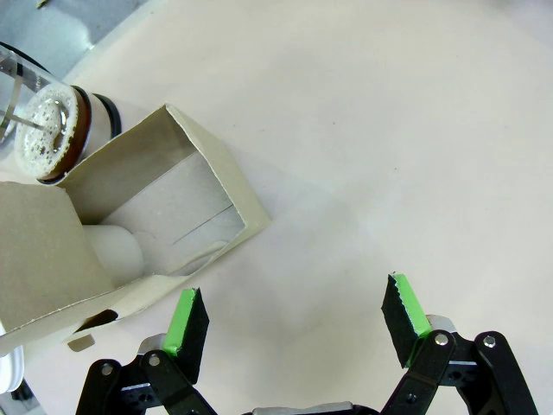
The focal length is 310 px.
> the depth at the carrier at pixel 174,164? Use a full sentence.
As far as I can tell, the carrier at pixel 174,164 is 24.7 cm from the camera.
> Out of the spot at pixel 248,325 and the drink at pixel 53,143, which is closer in? Use a full sentence.
Out of the spot at pixel 248,325 and the drink at pixel 53,143, closest to the camera is the drink at pixel 53,143.
> Estimate the camera's range to the spot at pixel 187,228. Use a full sentence.
The depth of the spot at pixel 187,228 is 24.7 cm.
> Say how far the drink at pixel 53,143 is from the carrier at pixel 174,164. Use a full sentence.
Going straight from the drink at pixel 53,143 to the carrier at pixel 174,164 covers 10.2 cm.
> What is the depth value of the spot at pixel 289,101? Use a full sentence.
Looking through the camera, the spot at pixel 289,101 is about 24.3 cm away.
> I'm wondering how far the spot at pixel 187,228 is from the spot at pixel 328,298. Use a full sentence.
Going straight from the spot at pixel 328,298 to the spot at pixel 187,228 covers 12.4 cm.
> I need to know if the spot at pixel 156,142 is closer than 40 cm to the camera.
yes
